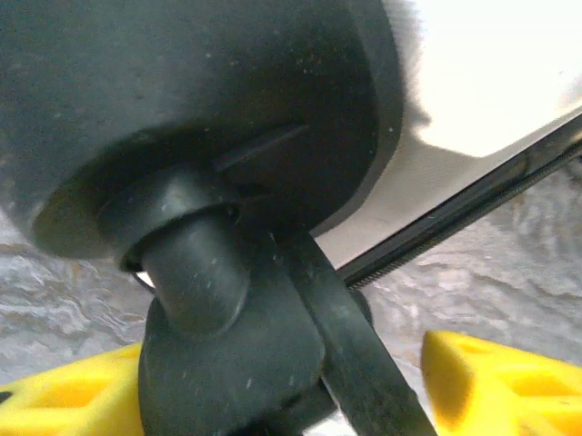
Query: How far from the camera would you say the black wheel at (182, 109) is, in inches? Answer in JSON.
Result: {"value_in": 2.2}
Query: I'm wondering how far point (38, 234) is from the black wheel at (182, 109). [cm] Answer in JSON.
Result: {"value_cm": 3.4}
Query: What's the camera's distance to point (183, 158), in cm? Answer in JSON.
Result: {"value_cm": 6.0}
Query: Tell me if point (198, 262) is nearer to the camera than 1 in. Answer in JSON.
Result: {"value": false}
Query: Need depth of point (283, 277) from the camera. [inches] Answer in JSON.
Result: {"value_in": 2.4}
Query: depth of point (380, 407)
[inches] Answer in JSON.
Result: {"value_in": 2.3}
